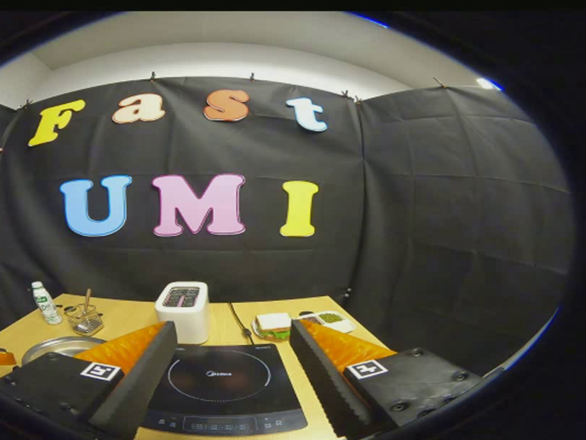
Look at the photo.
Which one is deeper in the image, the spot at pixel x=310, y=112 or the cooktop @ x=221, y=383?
The spot at pixel x=310, y=112
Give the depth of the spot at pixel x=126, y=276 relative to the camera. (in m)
0.613 metres
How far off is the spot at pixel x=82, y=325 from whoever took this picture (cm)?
29.7 centimetres
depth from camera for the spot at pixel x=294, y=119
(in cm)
85.5 centimetres
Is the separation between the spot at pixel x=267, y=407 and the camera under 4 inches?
Nope
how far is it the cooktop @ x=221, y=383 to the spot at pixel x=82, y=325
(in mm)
444 millimetres
